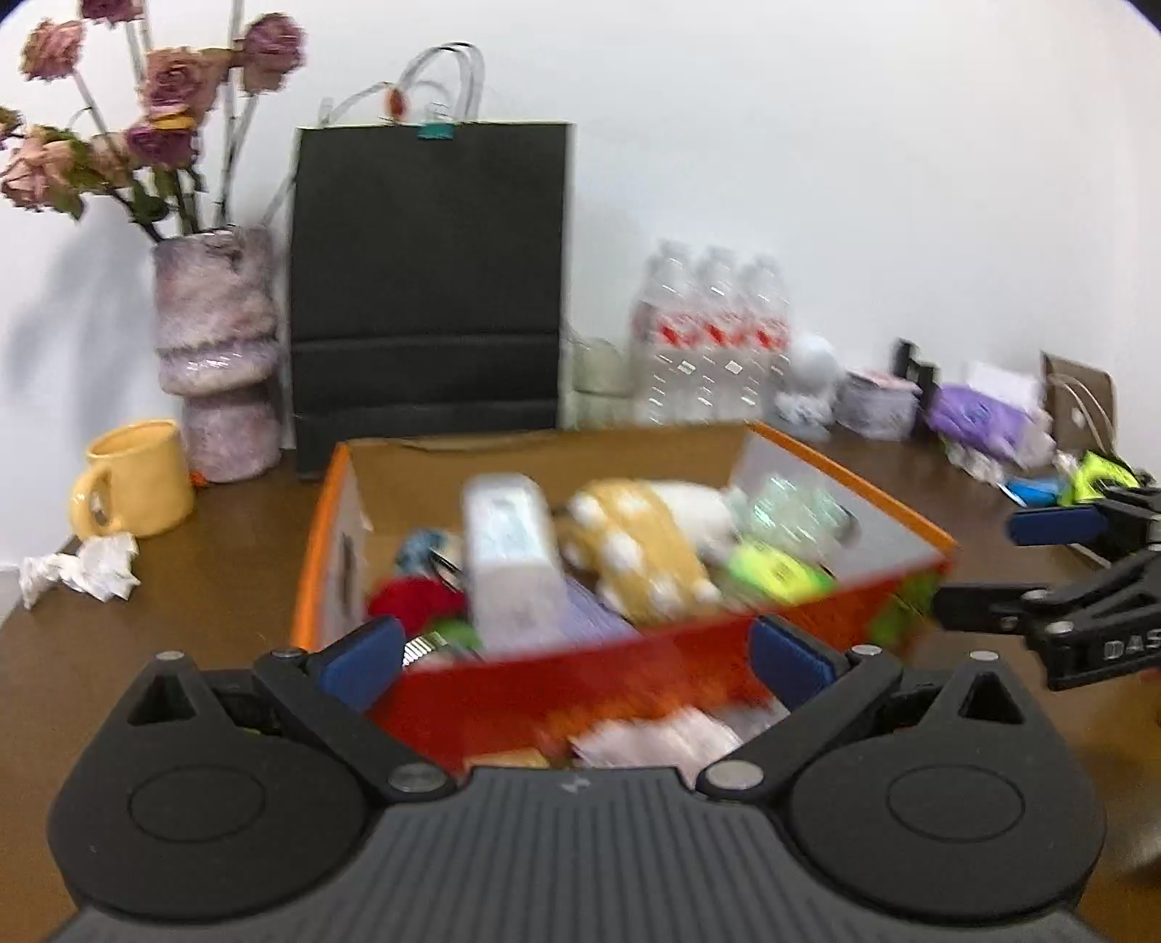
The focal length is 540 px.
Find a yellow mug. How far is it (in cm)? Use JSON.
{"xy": [138, 473], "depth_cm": 33.1}
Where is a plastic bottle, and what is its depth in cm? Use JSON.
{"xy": [667, 332], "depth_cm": 57.4}
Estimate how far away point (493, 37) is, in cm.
43.5
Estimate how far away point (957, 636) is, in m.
0.29
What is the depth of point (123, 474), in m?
0.32
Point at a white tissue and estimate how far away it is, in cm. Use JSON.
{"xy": [115, 577], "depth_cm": 27.2}
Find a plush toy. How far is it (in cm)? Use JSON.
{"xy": [618, 528], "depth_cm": 30.6}
